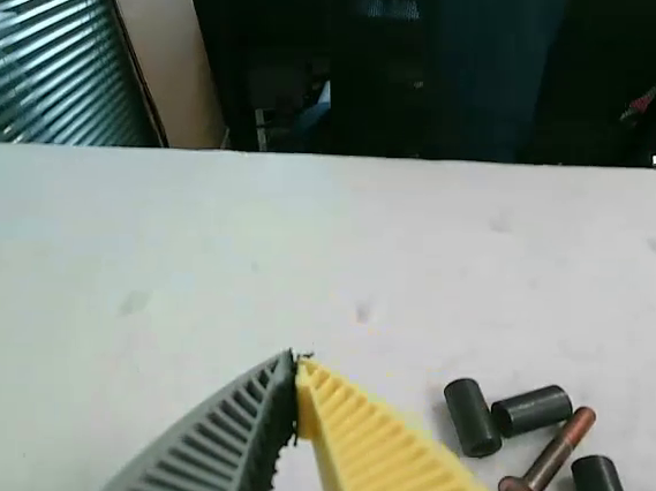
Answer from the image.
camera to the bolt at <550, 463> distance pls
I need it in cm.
Approximately 23.3 centimetres.
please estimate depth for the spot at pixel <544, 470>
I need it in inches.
Approximately 9.1 inches.
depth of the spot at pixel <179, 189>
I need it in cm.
Approximately 44.0 centimetres.
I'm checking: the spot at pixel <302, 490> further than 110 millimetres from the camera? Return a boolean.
True
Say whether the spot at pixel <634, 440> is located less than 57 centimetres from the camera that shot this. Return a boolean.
True
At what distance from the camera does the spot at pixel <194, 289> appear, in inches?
Approximately 13.5 inches.
